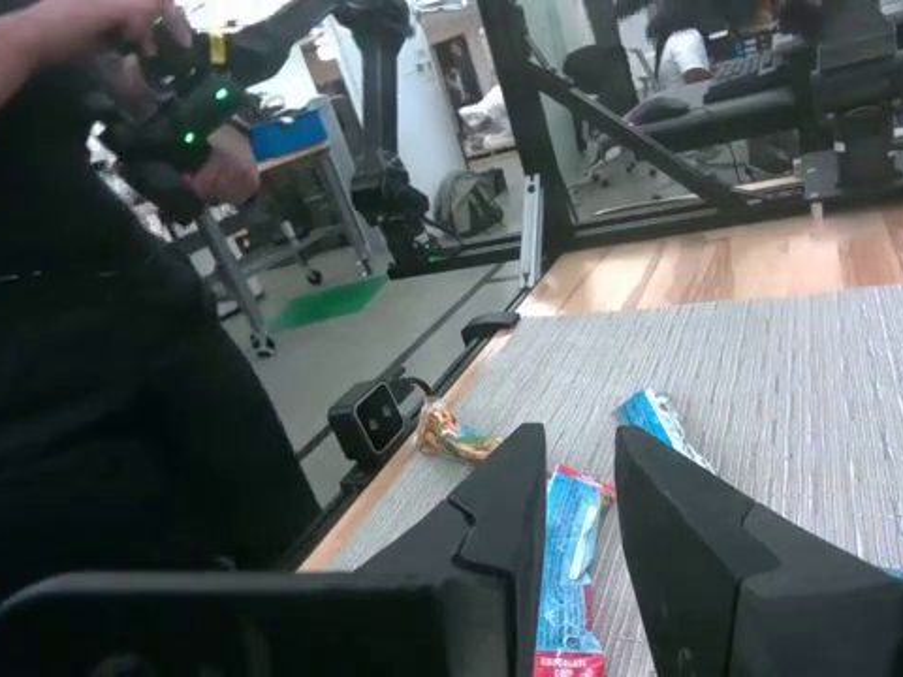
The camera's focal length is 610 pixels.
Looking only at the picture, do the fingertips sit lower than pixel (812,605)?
No.
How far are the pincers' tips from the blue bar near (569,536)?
8.6 in.
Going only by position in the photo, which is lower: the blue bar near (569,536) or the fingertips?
The blue bar near (569,536).
